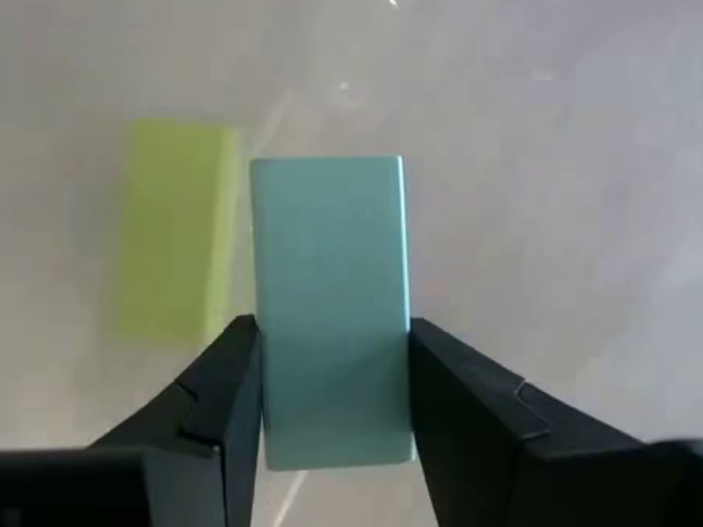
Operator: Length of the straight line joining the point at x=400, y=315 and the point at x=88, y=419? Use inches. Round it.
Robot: 4in
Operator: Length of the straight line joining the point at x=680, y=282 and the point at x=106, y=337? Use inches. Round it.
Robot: 7in
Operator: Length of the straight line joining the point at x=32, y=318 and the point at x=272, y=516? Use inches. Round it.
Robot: 3in
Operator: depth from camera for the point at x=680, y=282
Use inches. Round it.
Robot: 7in
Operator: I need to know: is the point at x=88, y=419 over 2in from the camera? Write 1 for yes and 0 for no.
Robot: 1
